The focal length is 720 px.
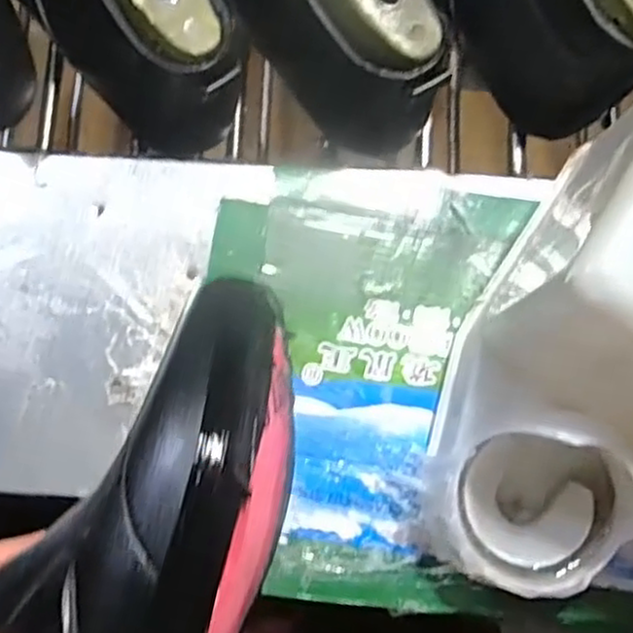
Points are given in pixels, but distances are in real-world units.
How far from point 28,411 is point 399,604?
23.9cm

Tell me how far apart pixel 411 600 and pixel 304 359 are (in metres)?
0.145

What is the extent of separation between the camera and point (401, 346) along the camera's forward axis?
42.9cm

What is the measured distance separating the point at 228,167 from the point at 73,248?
10.9 cm

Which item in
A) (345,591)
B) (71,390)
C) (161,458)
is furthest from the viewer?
(71,390)

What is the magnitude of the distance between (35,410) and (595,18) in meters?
0.403

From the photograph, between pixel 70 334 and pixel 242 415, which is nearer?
pixel 242 415

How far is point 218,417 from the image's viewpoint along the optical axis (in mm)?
262

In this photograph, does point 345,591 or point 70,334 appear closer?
point 345,591

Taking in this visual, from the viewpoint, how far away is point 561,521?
0.377 meters

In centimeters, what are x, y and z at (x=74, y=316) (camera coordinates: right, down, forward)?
(-14.9, 0.1, 43.0)

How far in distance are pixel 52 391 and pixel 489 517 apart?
0.258m

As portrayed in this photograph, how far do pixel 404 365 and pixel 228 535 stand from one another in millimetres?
195

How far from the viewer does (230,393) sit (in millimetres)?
272

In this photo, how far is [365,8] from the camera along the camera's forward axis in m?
0.412

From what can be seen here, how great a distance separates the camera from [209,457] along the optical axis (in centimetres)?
25.3

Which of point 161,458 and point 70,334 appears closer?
point 161,458

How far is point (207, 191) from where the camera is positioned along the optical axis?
1.460 ft

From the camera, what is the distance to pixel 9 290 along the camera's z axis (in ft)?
1.415

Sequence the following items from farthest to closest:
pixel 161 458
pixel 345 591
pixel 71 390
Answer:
pixel 71 390 → pixel 345 591 → pixel 161 458

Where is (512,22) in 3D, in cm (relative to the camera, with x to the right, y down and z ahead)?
(12.4, -18.7, 48.3)

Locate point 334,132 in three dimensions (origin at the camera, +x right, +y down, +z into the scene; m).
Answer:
(0.010, -0.123, 0.496)

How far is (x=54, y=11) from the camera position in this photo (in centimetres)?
48.0
